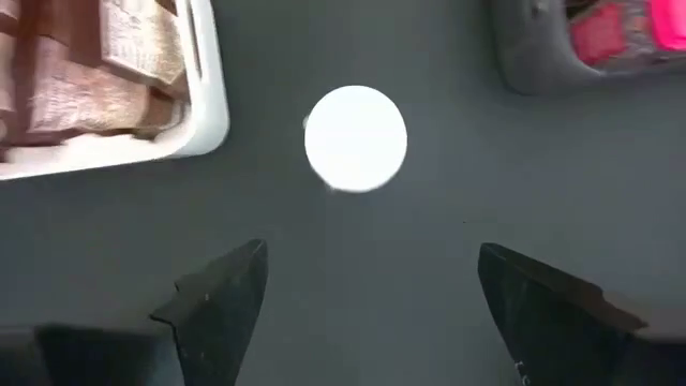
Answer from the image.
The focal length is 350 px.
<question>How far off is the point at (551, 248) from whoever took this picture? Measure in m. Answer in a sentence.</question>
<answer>Relative to the camera, the point at (551, 248) sits at a depth of 0.266 metres.</answer>
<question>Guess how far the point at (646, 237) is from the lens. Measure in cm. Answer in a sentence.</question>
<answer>From the viewpoint of this photo, the point at (646, 237) is 26.7 centimetres away.</answer>
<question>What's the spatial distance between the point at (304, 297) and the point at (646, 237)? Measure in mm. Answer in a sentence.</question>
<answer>Measured in 3D, the distance from the point at (304, 297) to the point at (646, 237) is 270 millimetres.</answer>
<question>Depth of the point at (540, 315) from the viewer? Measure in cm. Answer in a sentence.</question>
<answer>The z-distance from the camera to the point at (540, 315) is 7.9 centimetres.</answer>
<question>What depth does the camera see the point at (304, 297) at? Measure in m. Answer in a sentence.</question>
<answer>In this image, the depth of the point at (304, 297) is roughly 0.264 metres.</answer>
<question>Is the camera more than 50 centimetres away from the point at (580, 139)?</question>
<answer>no</answer>
